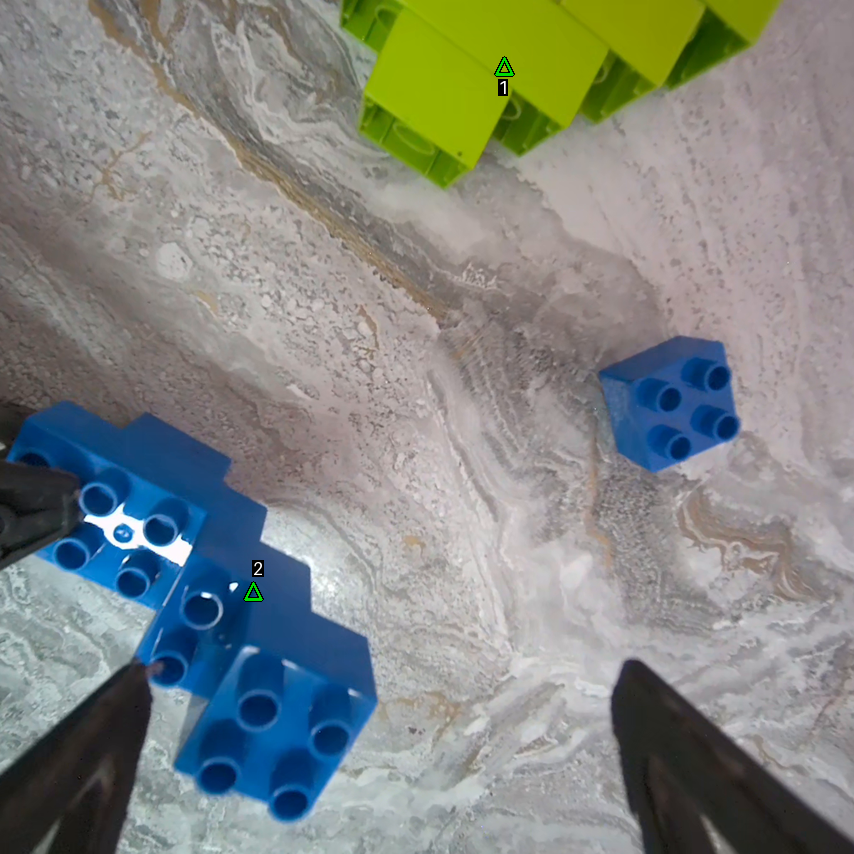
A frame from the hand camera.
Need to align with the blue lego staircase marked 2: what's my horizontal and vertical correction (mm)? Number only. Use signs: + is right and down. -28, -7
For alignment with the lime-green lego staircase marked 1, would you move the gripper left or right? right
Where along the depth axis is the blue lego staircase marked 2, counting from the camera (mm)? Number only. 109
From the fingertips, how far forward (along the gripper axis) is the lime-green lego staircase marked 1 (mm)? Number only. 74
